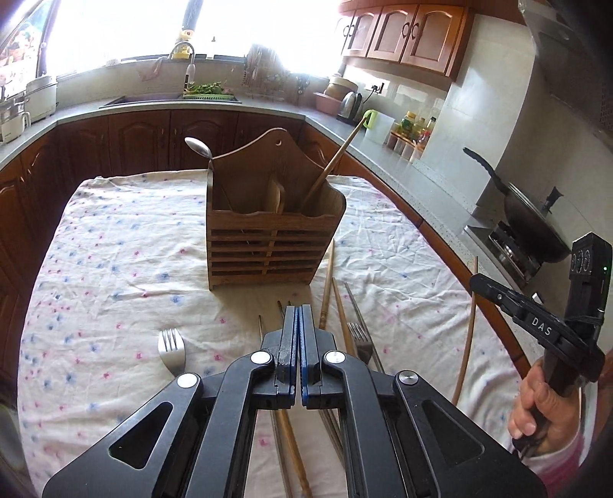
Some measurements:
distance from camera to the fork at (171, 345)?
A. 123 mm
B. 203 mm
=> B. 203 mm
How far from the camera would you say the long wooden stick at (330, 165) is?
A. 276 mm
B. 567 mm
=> A. 276 mm
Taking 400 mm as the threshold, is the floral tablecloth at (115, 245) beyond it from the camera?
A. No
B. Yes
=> A. No
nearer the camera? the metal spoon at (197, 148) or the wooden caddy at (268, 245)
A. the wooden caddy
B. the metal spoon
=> B. the metal spoon
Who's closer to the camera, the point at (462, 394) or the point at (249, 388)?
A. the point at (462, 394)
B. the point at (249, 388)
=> B. the point at (249, 388)
